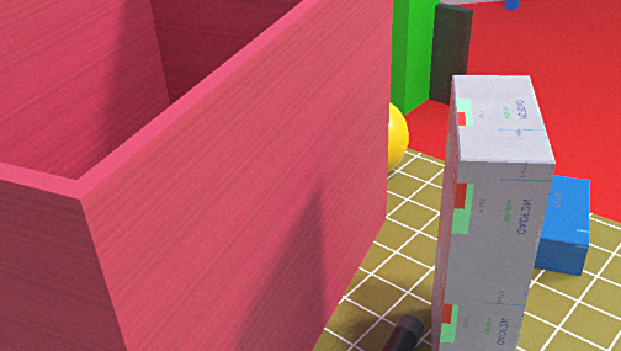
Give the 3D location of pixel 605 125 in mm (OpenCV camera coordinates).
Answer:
(1092, -185, 2477)

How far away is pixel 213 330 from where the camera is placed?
28.5 cm

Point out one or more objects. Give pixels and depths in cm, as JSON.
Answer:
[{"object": "box", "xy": [487, 238], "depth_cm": 30.5}]

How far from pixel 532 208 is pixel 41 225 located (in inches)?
8.07

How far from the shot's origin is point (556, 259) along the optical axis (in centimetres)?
46.9

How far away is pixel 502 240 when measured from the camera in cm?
30.5

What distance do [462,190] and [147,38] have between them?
1.037 feet

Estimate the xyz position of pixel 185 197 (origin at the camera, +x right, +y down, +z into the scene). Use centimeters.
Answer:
(-4.7, 0.8, 24.4)

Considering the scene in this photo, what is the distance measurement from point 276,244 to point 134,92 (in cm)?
23.6

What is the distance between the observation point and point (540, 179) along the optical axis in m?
0.285

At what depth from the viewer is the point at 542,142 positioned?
29.3 centimetres

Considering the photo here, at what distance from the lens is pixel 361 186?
0.454 meters

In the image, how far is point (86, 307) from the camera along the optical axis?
221 millimetres

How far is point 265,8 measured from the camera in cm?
47.1
